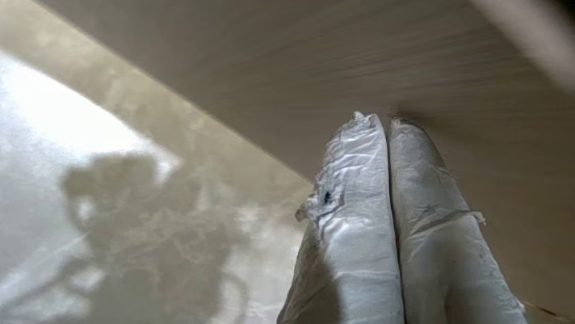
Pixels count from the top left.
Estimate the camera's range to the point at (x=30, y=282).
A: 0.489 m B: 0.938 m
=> A
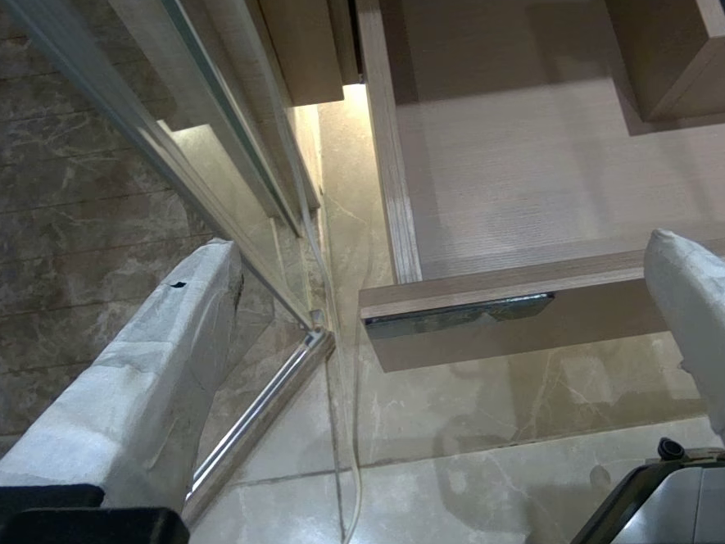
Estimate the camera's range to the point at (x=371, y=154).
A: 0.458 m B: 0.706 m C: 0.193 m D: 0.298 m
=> B
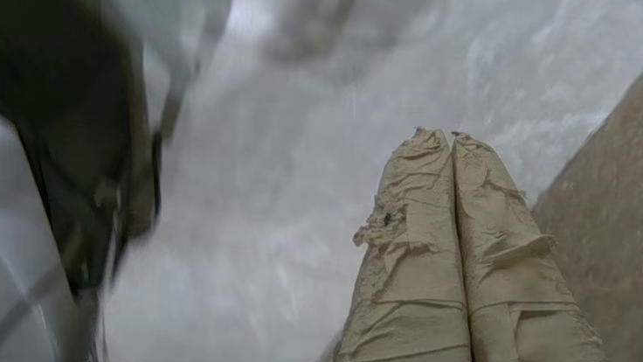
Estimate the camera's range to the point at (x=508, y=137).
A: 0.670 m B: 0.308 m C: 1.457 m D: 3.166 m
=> A
